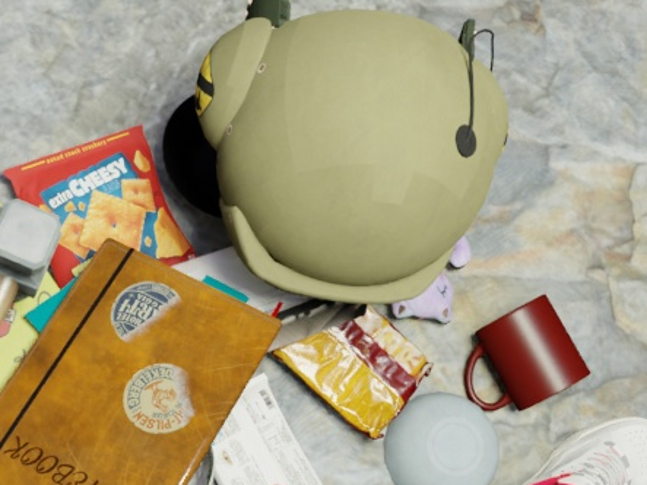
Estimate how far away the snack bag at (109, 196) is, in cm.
116.0
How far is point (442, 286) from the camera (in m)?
1.209
